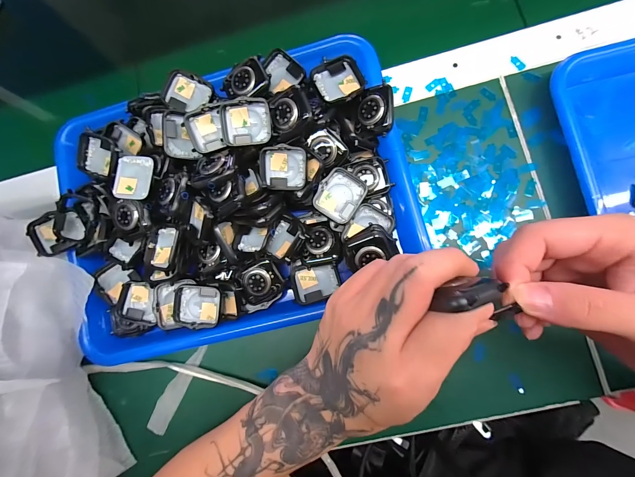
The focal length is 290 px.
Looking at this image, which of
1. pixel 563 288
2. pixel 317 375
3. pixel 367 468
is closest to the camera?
pixel 563 288

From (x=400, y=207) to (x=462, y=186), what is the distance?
0.065 m

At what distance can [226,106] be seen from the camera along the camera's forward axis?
242 mm

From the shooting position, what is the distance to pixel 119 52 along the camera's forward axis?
56.25 inches

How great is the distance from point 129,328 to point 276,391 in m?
0.176

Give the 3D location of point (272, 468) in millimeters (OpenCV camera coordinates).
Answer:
(-29, 146, 183)

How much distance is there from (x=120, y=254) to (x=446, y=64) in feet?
1.209

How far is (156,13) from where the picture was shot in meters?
1.874

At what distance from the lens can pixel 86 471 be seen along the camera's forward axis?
234 mm

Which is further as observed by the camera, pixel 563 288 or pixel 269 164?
pixel 269 164

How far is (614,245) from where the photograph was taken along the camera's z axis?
142 millimetres

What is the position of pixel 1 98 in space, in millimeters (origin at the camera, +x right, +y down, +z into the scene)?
(-662, -294, 600)

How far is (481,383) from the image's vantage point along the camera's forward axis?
25.6cm

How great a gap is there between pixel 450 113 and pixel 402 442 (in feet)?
1.124

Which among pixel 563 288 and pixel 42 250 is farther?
pixel 42 250

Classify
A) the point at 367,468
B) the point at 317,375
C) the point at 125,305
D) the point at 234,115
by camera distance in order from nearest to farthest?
1. the point at 317,375
2. the point at 234,115
3. the point at 125,305
4. the point at 367,468

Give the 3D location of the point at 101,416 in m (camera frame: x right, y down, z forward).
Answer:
(-0.205, 0.169, 0.271)

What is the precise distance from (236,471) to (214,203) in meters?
0.195

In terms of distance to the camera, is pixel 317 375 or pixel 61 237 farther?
pixel 61 237

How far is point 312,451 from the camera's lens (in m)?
0.180

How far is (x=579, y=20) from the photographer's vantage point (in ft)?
0.905

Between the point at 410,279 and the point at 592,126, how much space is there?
0.271 m

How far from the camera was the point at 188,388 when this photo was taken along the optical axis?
283mm
